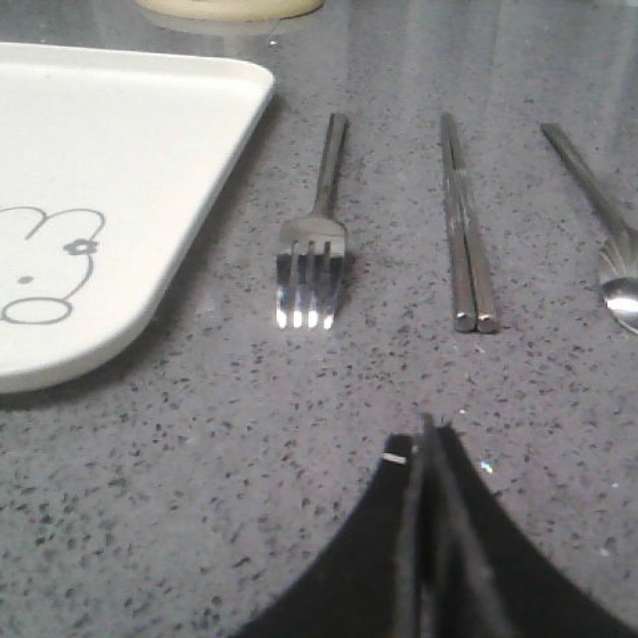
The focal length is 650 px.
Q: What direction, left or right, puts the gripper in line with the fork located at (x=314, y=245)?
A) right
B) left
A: B)
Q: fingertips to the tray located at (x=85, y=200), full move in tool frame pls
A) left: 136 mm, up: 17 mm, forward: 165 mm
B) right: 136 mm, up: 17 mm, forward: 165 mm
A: A)
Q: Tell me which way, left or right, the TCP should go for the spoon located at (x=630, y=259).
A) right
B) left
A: A)
